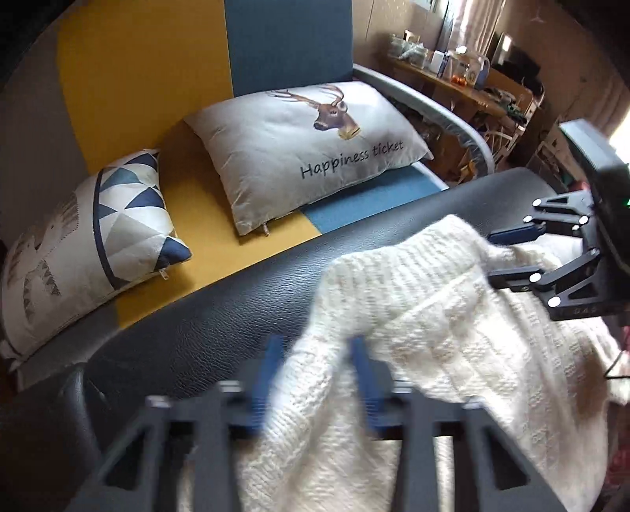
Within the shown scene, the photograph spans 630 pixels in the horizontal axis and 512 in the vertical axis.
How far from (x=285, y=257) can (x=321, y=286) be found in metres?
0.047

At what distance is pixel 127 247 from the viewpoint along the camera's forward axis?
0.279 metres

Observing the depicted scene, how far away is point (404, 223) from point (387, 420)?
0.170 m

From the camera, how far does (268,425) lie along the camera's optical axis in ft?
0.270

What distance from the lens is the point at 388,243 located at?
18.1cm

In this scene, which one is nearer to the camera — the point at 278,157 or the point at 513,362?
the point at 513,362

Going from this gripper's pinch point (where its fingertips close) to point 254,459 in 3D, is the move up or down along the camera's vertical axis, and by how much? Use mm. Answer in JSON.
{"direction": "down", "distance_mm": 36}

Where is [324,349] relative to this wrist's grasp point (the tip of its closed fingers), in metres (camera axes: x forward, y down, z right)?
(-0.021, 0.000, 0.005)

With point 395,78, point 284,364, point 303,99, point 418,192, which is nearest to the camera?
point 284,364

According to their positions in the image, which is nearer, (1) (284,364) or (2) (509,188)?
(1) (284,364)

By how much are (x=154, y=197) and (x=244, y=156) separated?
0.584ft

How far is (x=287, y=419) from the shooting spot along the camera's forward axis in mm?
86

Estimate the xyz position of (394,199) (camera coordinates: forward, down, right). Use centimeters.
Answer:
(50.1, -16.7, 17.7)

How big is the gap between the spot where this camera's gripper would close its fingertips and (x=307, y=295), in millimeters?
29

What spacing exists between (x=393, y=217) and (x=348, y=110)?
1.272ft

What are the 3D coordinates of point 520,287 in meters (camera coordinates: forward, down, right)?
(0.139, 0.009, 0.162)

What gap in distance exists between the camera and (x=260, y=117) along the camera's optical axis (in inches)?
15.06

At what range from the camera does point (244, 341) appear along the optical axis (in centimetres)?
13.1

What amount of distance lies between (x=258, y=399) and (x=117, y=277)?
0.348m

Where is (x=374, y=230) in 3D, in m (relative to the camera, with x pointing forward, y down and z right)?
(0.189, -0.036, 0.048)

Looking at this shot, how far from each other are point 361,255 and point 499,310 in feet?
0.396

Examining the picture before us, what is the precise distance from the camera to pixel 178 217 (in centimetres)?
40.9

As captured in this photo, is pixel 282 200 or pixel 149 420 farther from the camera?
pixel 282 200

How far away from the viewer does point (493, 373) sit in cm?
11.6

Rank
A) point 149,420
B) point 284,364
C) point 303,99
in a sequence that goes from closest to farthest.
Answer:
1. point 149,420
2. point 284,364
3. point 303,99

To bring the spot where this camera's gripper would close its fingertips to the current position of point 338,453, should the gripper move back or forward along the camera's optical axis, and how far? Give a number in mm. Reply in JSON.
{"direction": "back", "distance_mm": 43}

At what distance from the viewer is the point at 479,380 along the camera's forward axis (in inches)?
4.50
